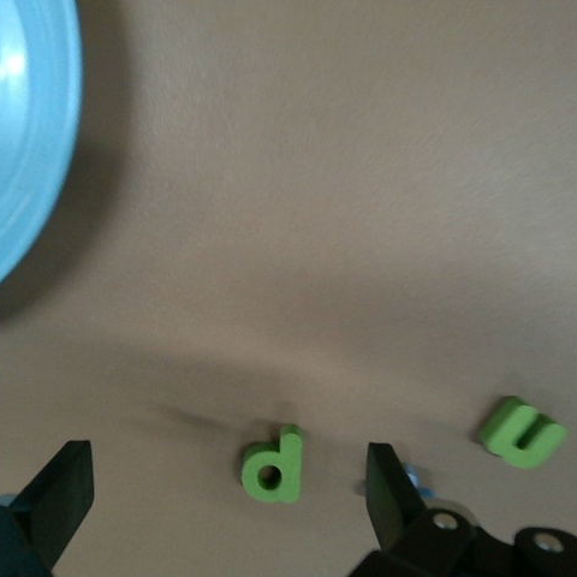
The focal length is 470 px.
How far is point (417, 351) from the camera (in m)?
0.185
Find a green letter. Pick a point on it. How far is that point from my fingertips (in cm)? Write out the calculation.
Where the fingertips would meet: at (229, 469), depth ≈ 16.4 cm
Green letter: at (277, 459), depth ≈ 19.0 cm
Forward = object depth − fingertip depth = 19.0 − 16.4 = 2.6 cm
Right of the fingertips ≈ 1.8 cm
Down from the fingertips ≈ 0.6 cm
Distance = √(forward² + right² + down²) = √(2.6² + 1.8² + 0.6²) = 3.2 cm
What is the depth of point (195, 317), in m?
0.186
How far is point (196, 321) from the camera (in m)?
0.186
